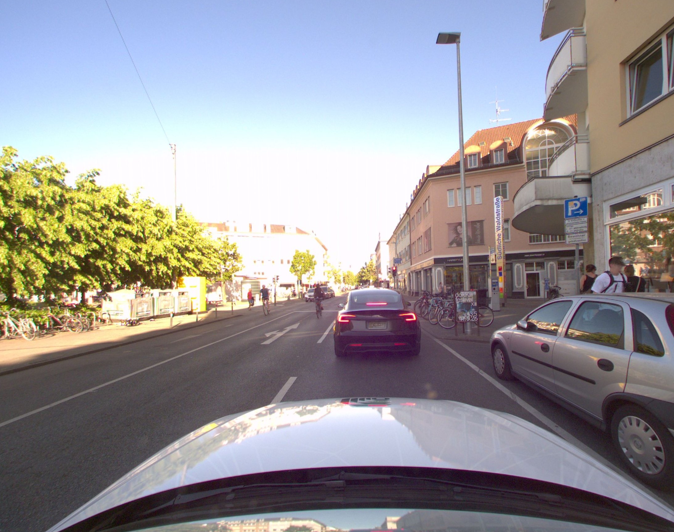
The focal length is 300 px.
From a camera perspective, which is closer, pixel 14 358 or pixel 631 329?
pixel 631 329

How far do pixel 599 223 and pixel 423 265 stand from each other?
23.5 meters

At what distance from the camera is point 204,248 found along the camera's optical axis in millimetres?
22625

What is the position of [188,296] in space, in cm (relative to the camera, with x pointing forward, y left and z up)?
(1940, 909, -191)

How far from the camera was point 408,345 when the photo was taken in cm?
563

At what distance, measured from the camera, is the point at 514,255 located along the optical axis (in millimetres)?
23834

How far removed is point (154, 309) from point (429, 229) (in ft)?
74.7

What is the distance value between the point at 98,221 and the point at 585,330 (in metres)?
17.7

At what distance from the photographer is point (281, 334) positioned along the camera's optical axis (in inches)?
386

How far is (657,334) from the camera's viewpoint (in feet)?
6.70

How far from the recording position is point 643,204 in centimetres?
765

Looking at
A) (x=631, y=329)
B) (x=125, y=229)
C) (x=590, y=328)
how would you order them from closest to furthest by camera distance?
(x=631, y=329)
(x=590, y=328)
(x=125, y=229)

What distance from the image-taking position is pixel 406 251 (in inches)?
1660

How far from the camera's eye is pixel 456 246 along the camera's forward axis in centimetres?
2601

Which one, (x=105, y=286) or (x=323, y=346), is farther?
(x=105, y=286)

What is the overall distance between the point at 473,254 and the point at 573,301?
24.1 m

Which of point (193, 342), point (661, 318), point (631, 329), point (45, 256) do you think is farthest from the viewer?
point (45, 256)

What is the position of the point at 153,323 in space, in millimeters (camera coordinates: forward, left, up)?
(15640, 9043, -2856)

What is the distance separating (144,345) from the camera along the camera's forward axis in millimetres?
9597

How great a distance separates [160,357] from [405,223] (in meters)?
40.0

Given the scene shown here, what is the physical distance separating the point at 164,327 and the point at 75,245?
460cm

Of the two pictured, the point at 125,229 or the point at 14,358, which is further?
the point at 125,229

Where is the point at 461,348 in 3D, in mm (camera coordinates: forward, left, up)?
(6670, -2929, -1906)
